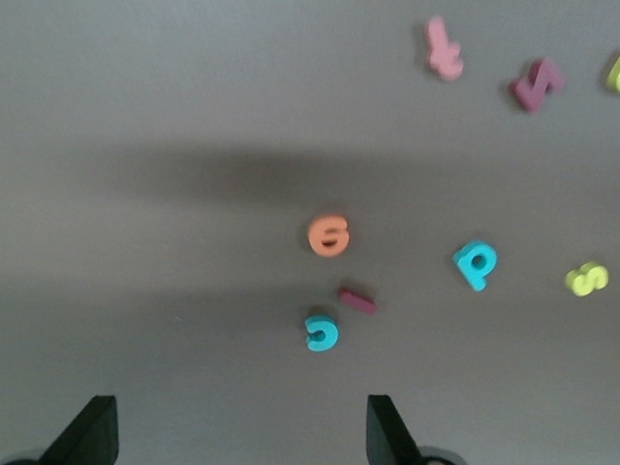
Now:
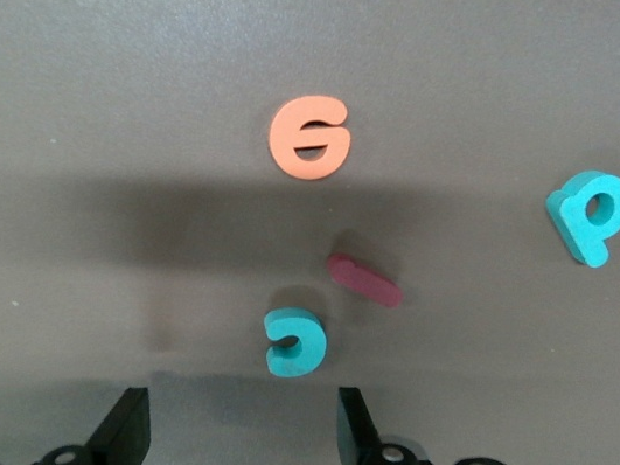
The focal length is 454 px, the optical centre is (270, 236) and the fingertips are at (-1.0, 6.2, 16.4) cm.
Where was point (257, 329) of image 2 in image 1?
[301, 326]
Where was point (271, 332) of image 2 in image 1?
[309, 328]
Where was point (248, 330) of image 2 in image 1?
[296, 326]
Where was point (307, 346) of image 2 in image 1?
[328, 335]
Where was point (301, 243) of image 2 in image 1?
[325, 283]
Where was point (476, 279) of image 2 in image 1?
[416, 298]
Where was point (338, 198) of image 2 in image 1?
[343, 262]
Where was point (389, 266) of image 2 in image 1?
[370, 293]
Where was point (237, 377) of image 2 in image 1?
[290, 351]
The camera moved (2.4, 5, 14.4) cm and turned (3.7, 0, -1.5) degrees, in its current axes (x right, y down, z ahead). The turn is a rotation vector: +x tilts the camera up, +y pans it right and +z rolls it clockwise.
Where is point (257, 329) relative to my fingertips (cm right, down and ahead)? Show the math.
Match in image 1: (301, 326)
Lens distortion: small
Corrected for the turn = (301, 326) rotated by (-3.7, 0, 1.5) degrees = (299, 358)
Disparity in x = 299 - 257 = 42 px
Pixels from centre = 299 - 270 = 29 px
Depth = (focal length · move right - pixels from centre · move ahead) / disparity = (454 · 2.4 - 29 · 14.4) / 42 = (1089.6 - 417.6) / 42 = 672 / 42 = 16.0 cm
Right of the camera = (x - centre x) · depth / focal length = (257 - 270) · 16.0 / 454 = -0.5 cm
Down from the camera = (y - centre y) · depth / focal length = (329 - 236) · 16.0 / 454 = 3.3 cm
From the fingertips = (right, down, depth) - fingertips = (-0.5, 3.3, 16.0) - (-1.0, 6.2, 16.4) = (0.5, -2.9, -0.4) cm
If I closed now, would that point be between the fingertips? no
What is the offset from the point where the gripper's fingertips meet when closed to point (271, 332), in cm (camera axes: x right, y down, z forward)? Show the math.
Match in image 1: (309, 328)
Lens distortion: small
Corrected for the turn = (309, 328) rotated by (-3.7, 0, 1.5) degrees = (307, 360)
Disparity in x = 307 - 271 = 36 px
Pixels from centre = 307 - 270 = 37 px
Depth = (focal length · move right - pixels from centre · move ahead) / disparity = (454 · 2.4 - 37 · 14.4) / 36 = (1089.6 - 532.8) / 36 = 556.8 / 36 = 15.5 cm
Right of the camera = (x - centre x) · depth / focal length = (271 - 270) · 15.5 / 454 = 0.0 cm
Down from the camera = (y - centre y) · depth / focal length = (332 - 236) · 15.5 / 454 = 3.3 cm
From the fingertips = (right, down, depth) - fingertips = (0.0, 3.3, 15.5) - (-1.0, 6.2, 16.4) = (1.0, -2.9, -0.9) cm
If I closed now, would that point be between the fingertips? no
